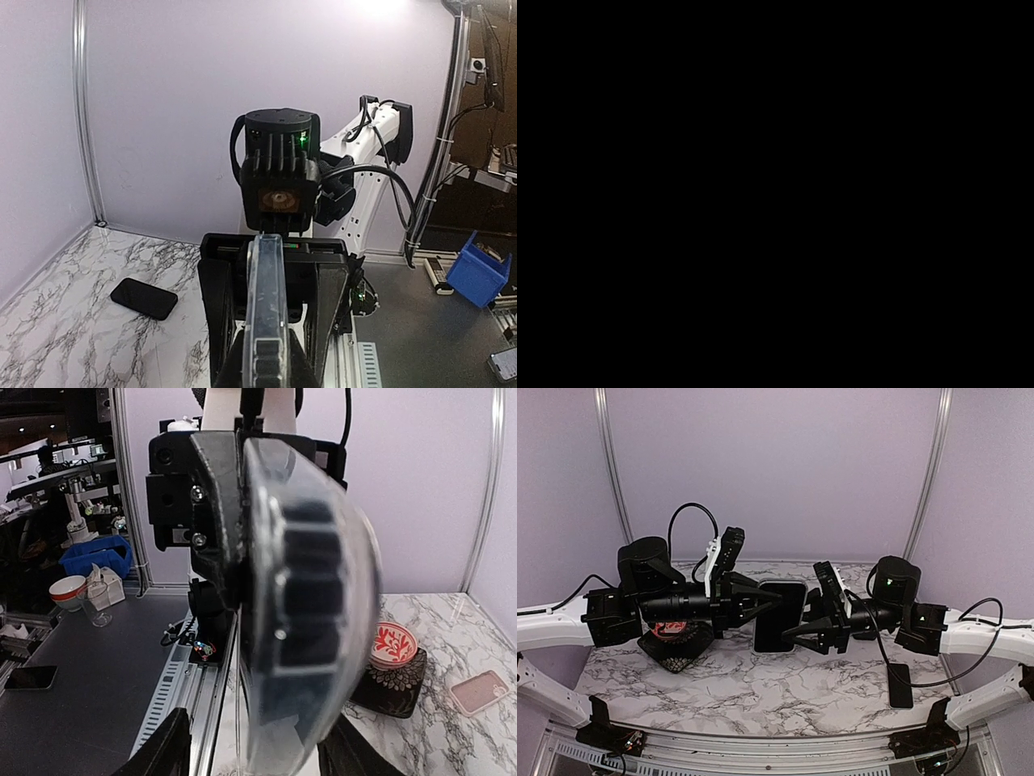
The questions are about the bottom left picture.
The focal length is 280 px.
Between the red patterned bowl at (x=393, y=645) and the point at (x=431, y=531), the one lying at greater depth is the point at (x=431, y=531).
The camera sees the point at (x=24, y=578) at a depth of 2.409 meters.
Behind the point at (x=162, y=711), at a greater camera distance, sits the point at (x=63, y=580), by 0.265 meters.
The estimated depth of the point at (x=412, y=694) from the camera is 0.406 meters.
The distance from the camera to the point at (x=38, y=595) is 2.309 meters.
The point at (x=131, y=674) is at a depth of 0.502 meters.
